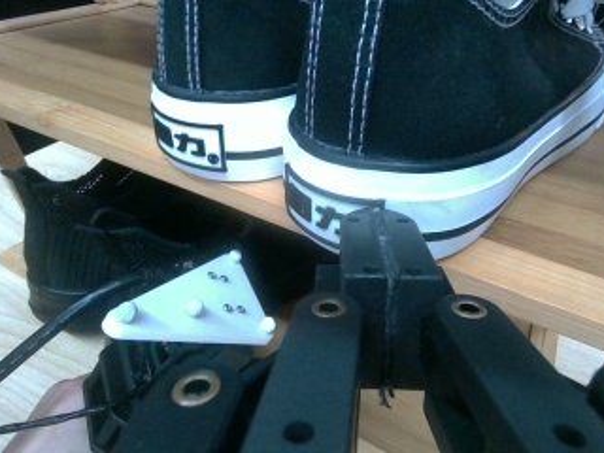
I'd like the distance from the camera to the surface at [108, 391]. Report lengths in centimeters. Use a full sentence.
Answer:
The camera sees the surface at [108, 391] at a depth of 18.1cm.
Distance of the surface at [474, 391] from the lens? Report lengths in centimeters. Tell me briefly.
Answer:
The depth of the surface at [474, 391] is 5.6cm.
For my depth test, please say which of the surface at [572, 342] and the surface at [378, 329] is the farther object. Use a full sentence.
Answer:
Of the surface at [572, 342] and the surface at [378, 329], the one with the larger depth is the surface at [572, 342].
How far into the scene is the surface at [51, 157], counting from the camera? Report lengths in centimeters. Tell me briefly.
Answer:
Measured from the camera, the surface at [51, 157] is 54.6cm away.
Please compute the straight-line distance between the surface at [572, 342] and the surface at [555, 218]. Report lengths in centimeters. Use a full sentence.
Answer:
A straight line from the surface at [572, 342] to the surface at [555, 218] would be 23.4cm long.
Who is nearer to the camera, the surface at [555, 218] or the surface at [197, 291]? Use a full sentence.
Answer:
Between the surface at [555, 218] and the surface at [197, 291], the lens is nearest to the surface at [555, 218].
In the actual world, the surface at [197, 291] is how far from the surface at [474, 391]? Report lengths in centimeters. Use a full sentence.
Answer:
The 3D distance between the surface at [197, 291] and the surface at [474, 391] comes to 13.9cm.
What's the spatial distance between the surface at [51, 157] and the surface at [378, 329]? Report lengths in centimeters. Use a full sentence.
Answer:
The surface at [378, 329] lies at a distance from the surface at [51, 157] of about 58.2cm.
